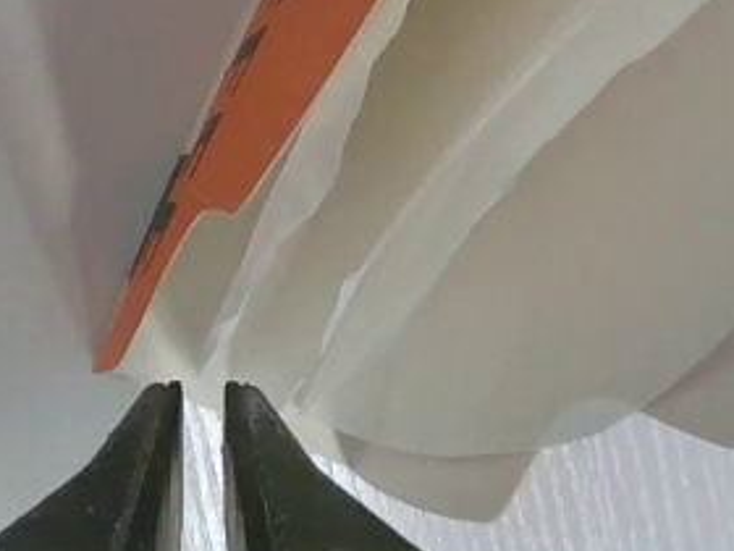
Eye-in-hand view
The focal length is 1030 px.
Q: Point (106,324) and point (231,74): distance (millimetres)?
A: 50 mm
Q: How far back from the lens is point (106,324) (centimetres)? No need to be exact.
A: 18 cm
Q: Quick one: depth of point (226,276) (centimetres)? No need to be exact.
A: 17 cm
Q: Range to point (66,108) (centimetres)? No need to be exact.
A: 18 cm
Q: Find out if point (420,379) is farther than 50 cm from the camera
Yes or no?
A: No
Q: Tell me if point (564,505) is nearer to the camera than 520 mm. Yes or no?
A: Yes
